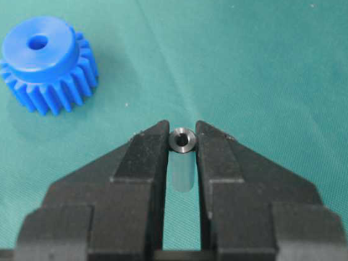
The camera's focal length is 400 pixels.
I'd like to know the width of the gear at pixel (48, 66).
6.3 cm

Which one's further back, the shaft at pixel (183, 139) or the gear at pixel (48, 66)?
the gear

